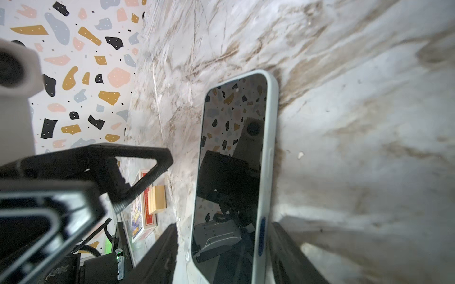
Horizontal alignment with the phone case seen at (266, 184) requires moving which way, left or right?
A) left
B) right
B
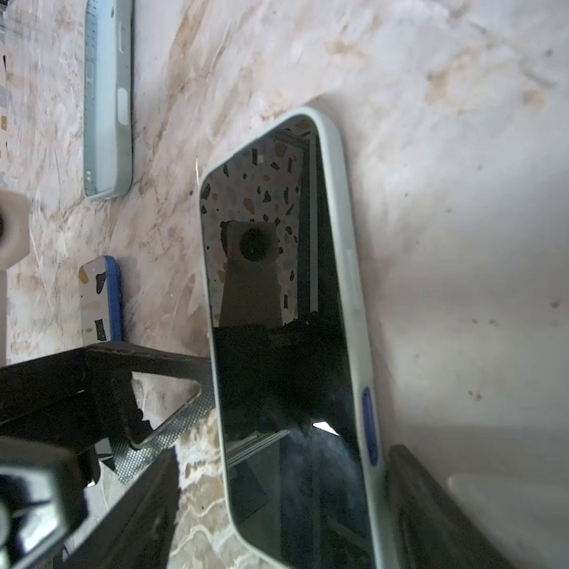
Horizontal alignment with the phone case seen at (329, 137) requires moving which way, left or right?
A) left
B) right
B
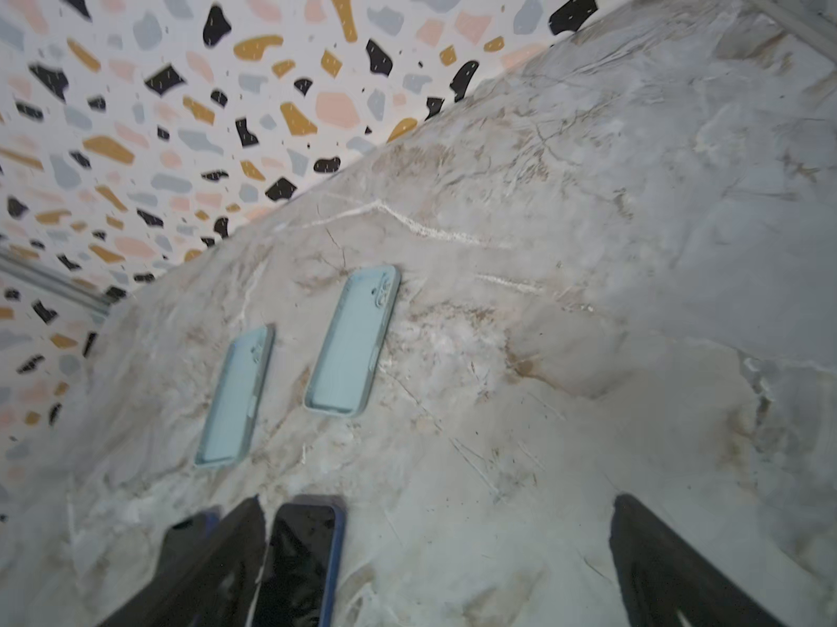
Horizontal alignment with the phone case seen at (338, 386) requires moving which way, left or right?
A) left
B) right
A
